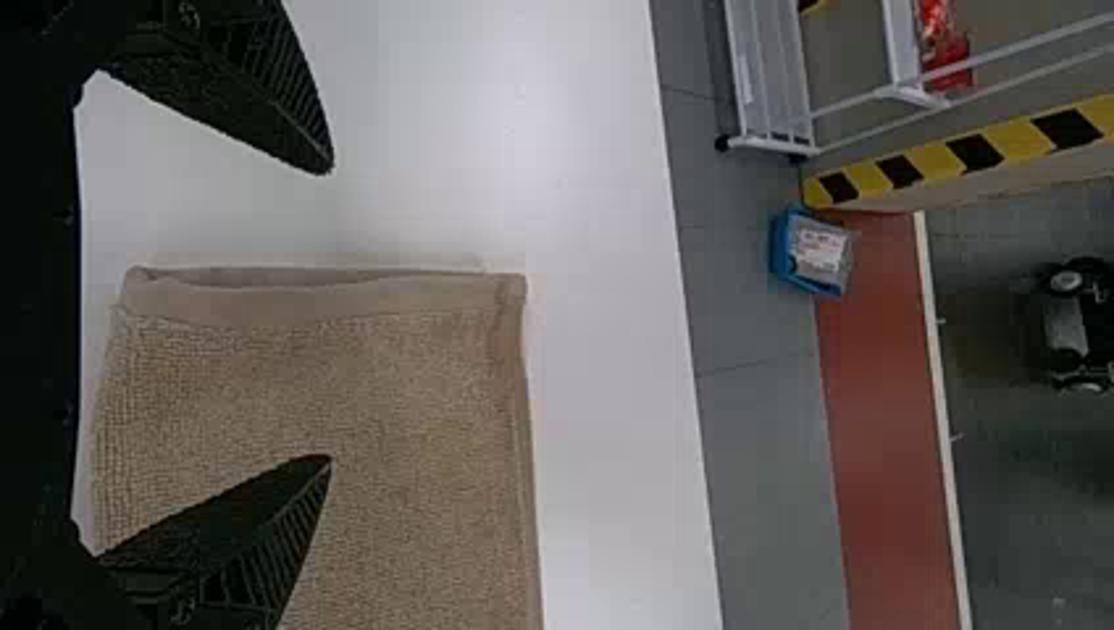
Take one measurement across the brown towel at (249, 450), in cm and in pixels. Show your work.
Physical span ~ 16.9 cm
Edge pixels: (95, 450), (529, 450)
Apparent span = 529 - 95 = 434 px
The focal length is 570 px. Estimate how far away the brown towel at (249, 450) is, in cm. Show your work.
Depth = focal length * physical span / apparent span = 570 * 16.9 / 434 = 22.2 cm
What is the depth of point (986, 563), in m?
2.56
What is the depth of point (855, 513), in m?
1.94
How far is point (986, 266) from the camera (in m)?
2.86
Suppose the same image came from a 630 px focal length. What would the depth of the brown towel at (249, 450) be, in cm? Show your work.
Depth = focal length * physical span / apparent span = 630 * 16.9 / 434 = 24.5 cm
